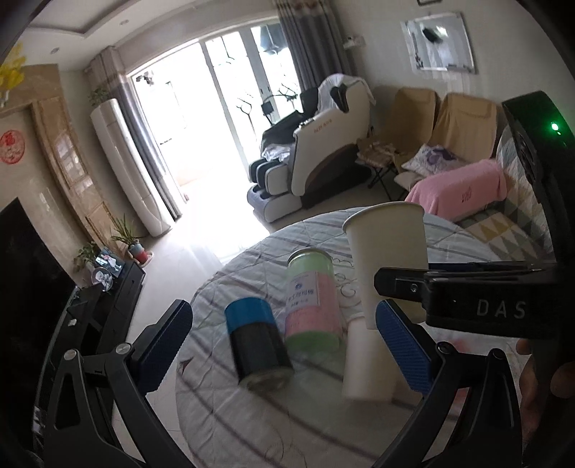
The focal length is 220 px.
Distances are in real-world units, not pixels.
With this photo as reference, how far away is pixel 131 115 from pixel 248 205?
1.747m

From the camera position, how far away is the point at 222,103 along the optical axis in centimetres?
221.2

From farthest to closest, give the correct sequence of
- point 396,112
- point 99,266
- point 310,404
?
point 396,112 > point 99,266 > point 310,404

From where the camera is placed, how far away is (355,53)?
1744 mm

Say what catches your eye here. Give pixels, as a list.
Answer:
- balcony windows (216,108)

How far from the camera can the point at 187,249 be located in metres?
1.904

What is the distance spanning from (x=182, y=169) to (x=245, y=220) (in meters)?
1.497

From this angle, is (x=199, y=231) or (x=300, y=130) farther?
(x=199, y=231)

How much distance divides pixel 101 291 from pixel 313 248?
5.302 ft

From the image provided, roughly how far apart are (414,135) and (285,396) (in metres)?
1.875

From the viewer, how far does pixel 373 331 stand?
0.190 m

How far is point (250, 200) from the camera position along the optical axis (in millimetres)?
2034

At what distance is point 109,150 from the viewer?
1.655m

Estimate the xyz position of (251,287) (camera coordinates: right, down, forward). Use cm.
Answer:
(-5.3, 8.4, 36.1)

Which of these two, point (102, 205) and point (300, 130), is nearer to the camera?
point (300, 130)

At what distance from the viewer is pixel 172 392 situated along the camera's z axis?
852 millimetres

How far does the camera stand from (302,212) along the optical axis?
1857 mm

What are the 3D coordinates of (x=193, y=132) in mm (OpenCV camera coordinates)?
(-1189, -1397, 2563)
